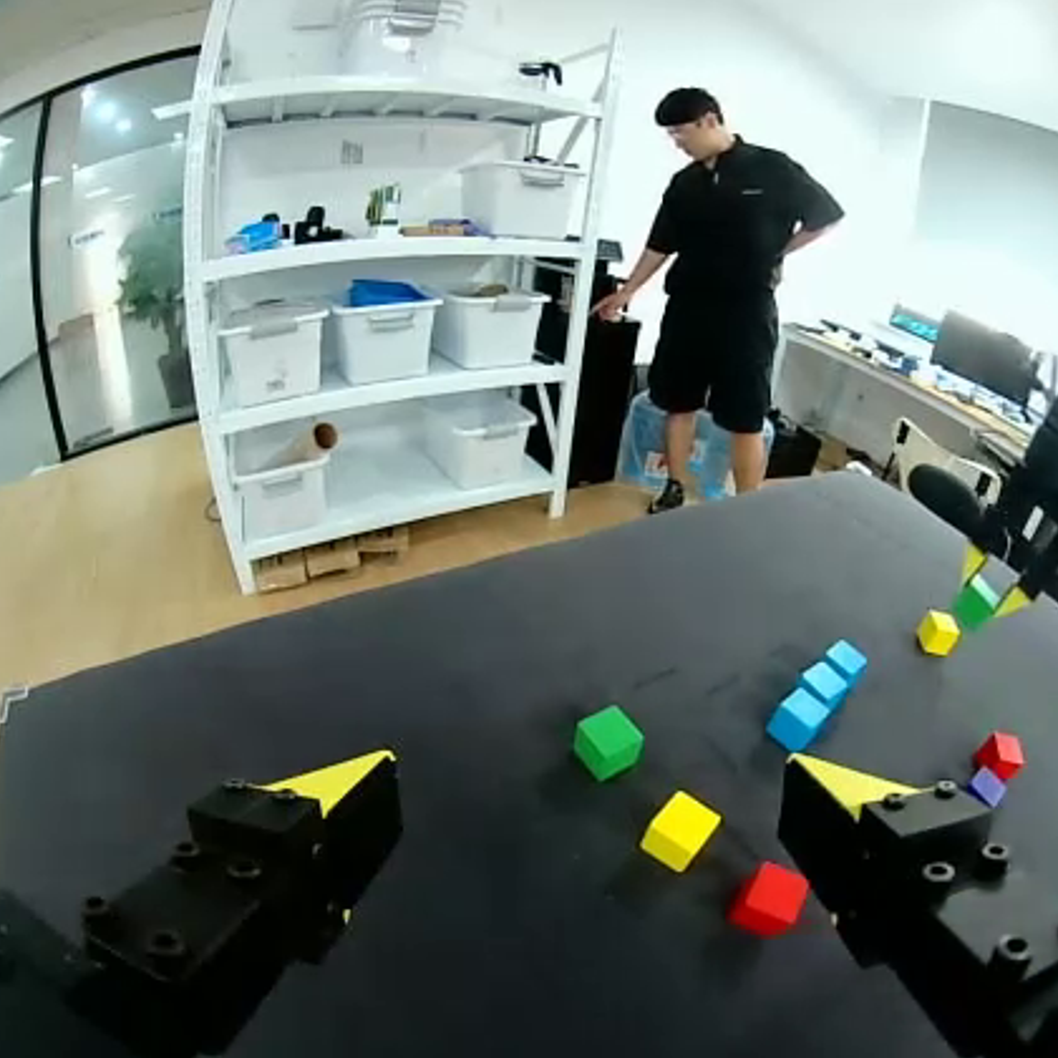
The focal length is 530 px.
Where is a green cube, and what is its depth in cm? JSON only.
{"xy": [605, 739], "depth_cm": 30.4}
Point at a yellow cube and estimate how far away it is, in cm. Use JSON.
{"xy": [678, 832], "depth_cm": 25.7}
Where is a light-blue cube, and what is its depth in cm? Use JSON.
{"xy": [802, 714], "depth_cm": 33.4}
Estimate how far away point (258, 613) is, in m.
1.300
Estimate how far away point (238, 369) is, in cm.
103.8
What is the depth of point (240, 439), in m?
1.318
